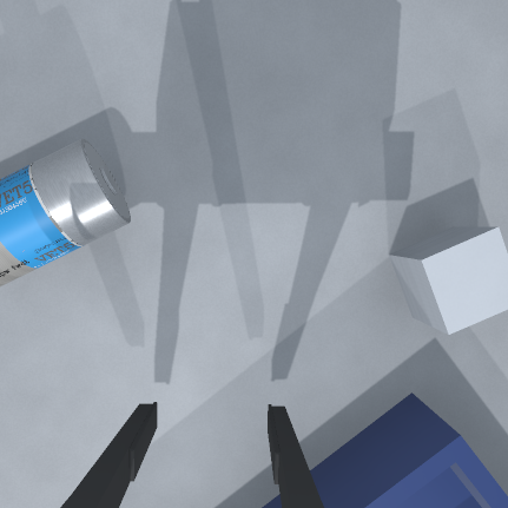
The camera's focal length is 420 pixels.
fingertip distance (the cube) - 0.105 m
the spot at pixel (217, 343) approach depth from the gripper tips - 0.018 m
Cam view up-or-down from the tool axis for the battery - up
hand lateral shift for the battery - left: 0.059 m
hand lateral shift for the spot at pixel (217, 343) - right: 0.001 m
